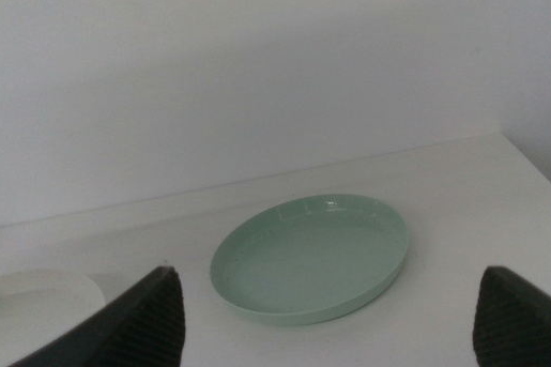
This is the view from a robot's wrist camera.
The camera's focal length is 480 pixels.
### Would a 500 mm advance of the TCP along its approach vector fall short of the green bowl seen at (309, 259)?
no

